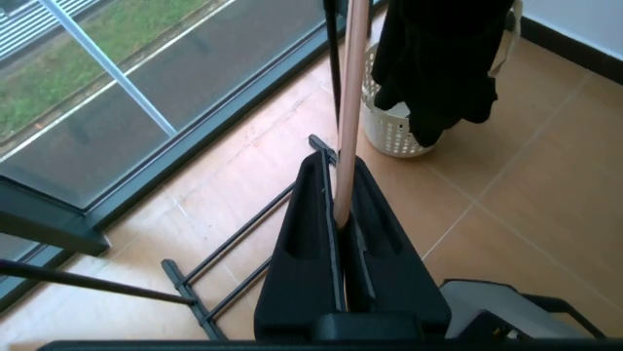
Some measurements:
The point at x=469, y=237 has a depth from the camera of 1.105 m.
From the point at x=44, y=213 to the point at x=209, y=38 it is 0.824 m.
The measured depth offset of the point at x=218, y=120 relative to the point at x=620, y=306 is 0.438 m.
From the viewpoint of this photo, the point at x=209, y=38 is 1.187 m away.
